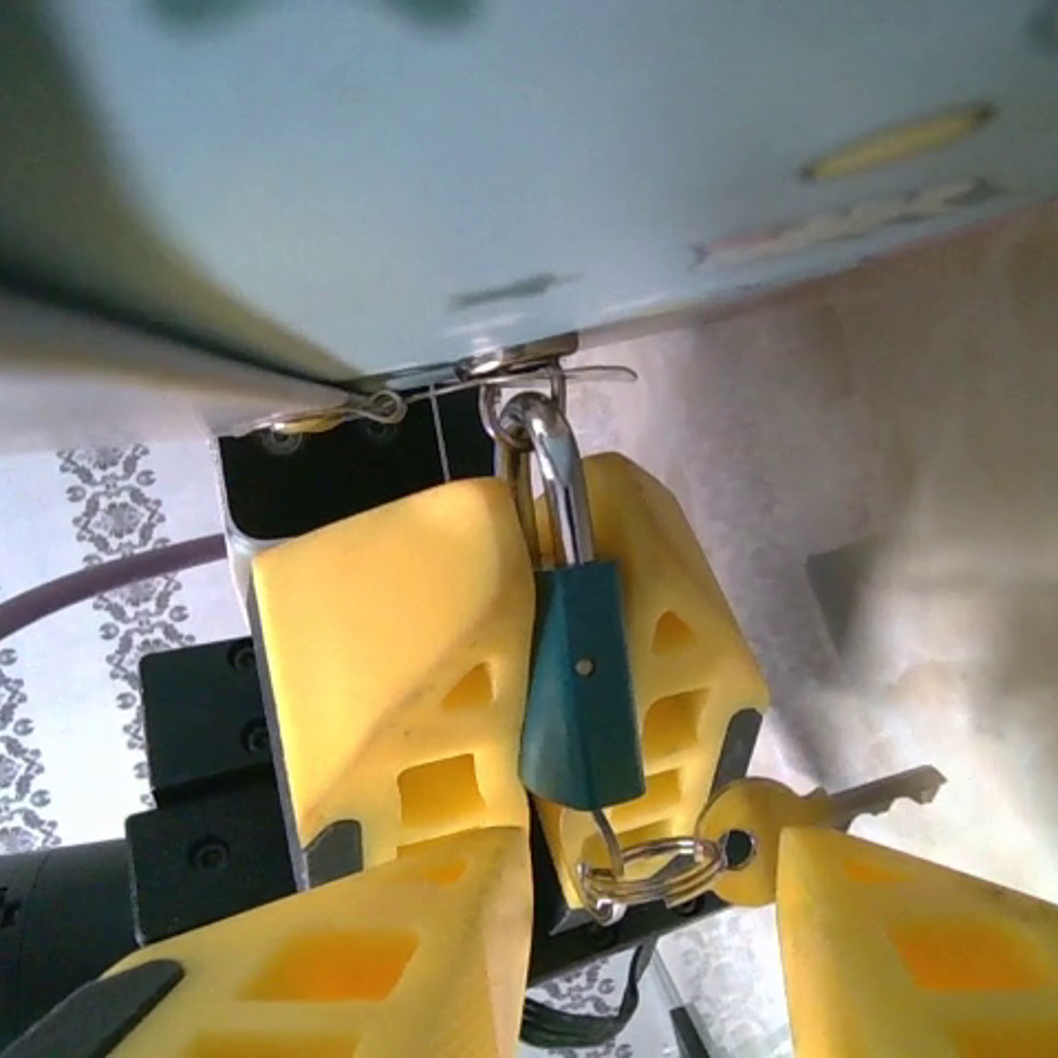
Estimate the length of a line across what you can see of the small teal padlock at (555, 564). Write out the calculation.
True span ≈ 4.1 cm
Endpoints: (534, 394), (586, 809)
Span in pixels = √((586 − 534)² + (809 − 394)²) = 418 px
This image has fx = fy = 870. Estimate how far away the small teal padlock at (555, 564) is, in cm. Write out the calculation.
Distance = focal length × true span ÷ span in pixels = 870 × 4.1 ÷ 418 = 8.5 cm
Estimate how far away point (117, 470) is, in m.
0.731
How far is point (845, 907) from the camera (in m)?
0.071
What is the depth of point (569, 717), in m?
0.084
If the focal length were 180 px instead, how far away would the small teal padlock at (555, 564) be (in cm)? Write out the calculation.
Distance = focal length × true span ÷ span in pixels = 180 × 4.1 ÷ 418 = 1.8 cm
